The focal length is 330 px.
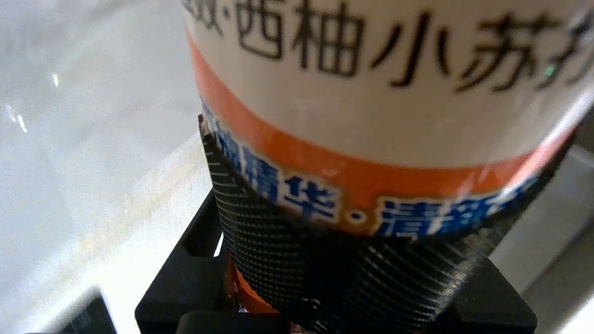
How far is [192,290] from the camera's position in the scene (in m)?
0.078

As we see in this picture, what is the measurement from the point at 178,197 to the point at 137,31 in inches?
10.72

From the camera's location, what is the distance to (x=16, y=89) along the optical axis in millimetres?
359

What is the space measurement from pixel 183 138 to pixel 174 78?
0.351 feet

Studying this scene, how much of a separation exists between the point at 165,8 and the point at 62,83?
153 mm

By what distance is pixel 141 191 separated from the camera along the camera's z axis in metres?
0.530

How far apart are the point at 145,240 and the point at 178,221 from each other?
0.067 m

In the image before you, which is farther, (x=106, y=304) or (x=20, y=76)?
(x=106, y=304)

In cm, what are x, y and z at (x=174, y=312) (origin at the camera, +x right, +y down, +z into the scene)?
(-2.8, 3.4, 7.3)

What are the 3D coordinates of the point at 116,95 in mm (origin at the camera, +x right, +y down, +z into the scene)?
(-242, -96, 431)

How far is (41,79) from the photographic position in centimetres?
36.8

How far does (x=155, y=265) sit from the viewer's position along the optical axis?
50.8cm

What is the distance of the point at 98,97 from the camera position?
0.419 m

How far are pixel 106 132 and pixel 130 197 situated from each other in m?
0.123

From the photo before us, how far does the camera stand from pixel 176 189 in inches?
22.21

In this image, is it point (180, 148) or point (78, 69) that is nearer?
point (78, 69)

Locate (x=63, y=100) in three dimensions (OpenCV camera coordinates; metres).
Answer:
(-0.289, -0.082, 0.395)

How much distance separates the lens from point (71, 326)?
0.496 m

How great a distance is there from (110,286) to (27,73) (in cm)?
33.7

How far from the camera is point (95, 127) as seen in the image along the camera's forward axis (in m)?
0.440
